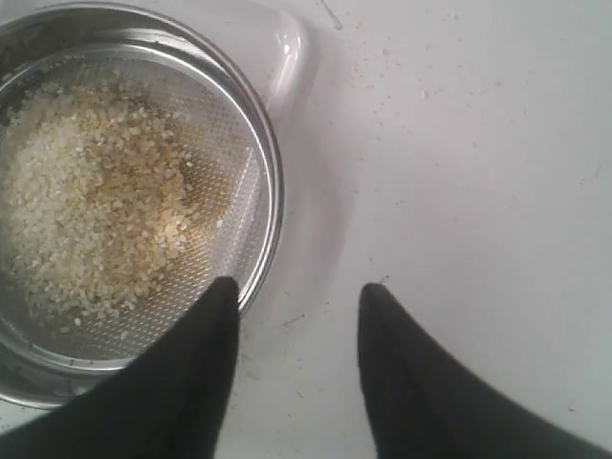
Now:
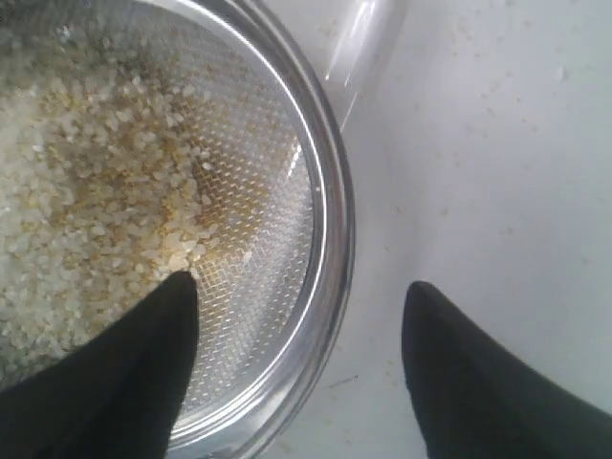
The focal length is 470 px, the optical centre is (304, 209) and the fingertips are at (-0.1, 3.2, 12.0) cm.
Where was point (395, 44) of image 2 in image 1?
[312, 82]
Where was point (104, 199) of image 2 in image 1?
[122, 183]
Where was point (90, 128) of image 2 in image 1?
[112, 138]
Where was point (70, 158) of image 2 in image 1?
[100, 155]
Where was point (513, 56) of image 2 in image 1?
[391, 86]
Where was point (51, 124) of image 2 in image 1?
[87, 136]
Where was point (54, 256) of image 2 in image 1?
[87, 223]
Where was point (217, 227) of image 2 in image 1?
[197, 205]
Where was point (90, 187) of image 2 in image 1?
[112, 175]
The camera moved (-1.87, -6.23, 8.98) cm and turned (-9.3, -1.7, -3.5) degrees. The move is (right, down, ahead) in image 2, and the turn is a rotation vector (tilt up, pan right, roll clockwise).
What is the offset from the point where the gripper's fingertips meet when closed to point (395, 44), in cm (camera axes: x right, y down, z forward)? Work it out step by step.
Same point in image 1: (312, 82)
Lens distortion: small
With the camera's turn undone = (312, 82) rotated by (9.3, 1.7, 3.5) degrees = (338, -3)
Shift in x = 338 - 395 = -57 px
Pixels from centre = 338 - 304 = 34 px
Depth = (focal length * move right - pixels from centre * move ahead) / shift = (470 * (-1.87) - 34 * 8.98) / (-57) = (-878.9 - 305.32) / (-57) = -1184.22 / (-57) = 20.8 cm
Right of the camera = (x - centre x) * depth / focal length = (395 - 304) * 20.8 / 470 = 4.0 cm
Down from the camera = (y - centre y) * depth / focal length = (44 - 209) * 20.8 / 470 = -7.3 cm
Offset = (right, down, depth) - fingertips = (4.0, -7.3, 20.8) - (-0.1, 3.2, 12.0) = (4.1, -10.5, 8.8) cm
Between the fingers? no
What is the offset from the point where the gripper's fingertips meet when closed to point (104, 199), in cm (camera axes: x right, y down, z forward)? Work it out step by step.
Same point in image 1: (122, 183)
Lens distortion: small
With the camera's turn undone = (122, 183) rotated by (9.3, 1.7, 3.5) degrees = (138, 95)
Shift in y = 95 - 199 = -104 px
Pixels from centre = 95 - 209 = -114 px
Depth = (focal length * move down - pixels from centre * move ahead) / shift = (470 * (-6.23) - (-114) * 8.98) / (-104) = (-2928.1 - (-1023.72)) / (-104) = -1904.38 / (-104) = 18.3 cm
Right of the camera = (x - centre x) * depth / focal length = (104 - 304) * 18.3 / 470 = -7.8 cm
Down from the camera = (y - centre y) * depth / focal length = (199 - 209) * 18.3 / 470 = -0.4 cm
Offset = (right, down, depth) - fingertips = (-7.8, -0.4, 18.3) - (-0.1, 3.2, 12.0) = (-7.7, -3.6, 6.3) cm
Between the fingers? no
